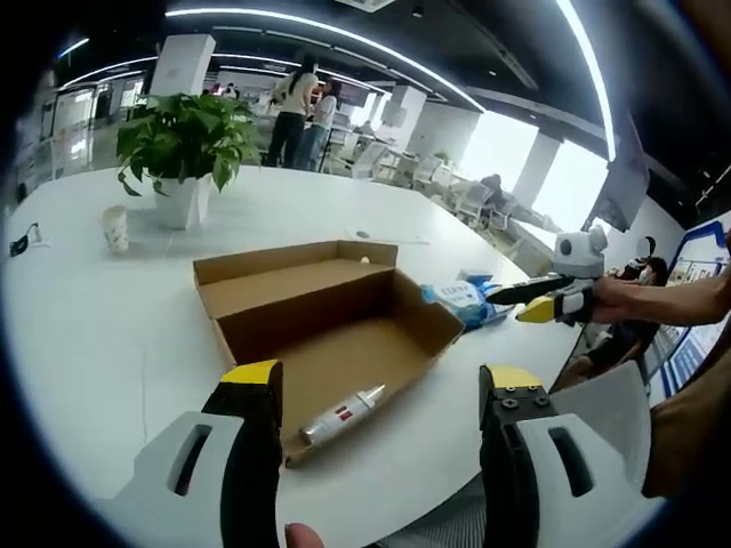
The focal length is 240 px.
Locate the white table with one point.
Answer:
(103, 343)

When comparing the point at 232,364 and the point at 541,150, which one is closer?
the point at 232,364

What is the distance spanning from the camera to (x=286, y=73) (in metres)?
4.385

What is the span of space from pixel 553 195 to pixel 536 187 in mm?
432

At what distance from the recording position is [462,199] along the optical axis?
3.300 metres

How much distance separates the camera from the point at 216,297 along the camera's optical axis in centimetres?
26.0

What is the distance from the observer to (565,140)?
3.454 meters

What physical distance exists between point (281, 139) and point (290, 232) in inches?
90.80

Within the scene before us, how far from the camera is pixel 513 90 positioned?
130.98 inches

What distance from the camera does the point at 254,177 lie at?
0.787 meters

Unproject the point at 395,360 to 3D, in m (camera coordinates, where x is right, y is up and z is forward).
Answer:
(0.030, -0.144, 0.346)

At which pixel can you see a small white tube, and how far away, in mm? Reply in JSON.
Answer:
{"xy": [344, 416], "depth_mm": 226}

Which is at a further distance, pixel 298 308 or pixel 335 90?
pixel 335 90

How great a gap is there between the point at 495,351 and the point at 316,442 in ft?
1.287

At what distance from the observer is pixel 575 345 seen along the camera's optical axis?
55.2 cm

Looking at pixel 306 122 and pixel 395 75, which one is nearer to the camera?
pixel 306 122

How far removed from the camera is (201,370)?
0.720 feet

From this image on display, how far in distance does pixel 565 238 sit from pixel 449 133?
6588 millimetres

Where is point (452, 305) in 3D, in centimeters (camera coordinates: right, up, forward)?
(13.8, -7.2, 41.5)
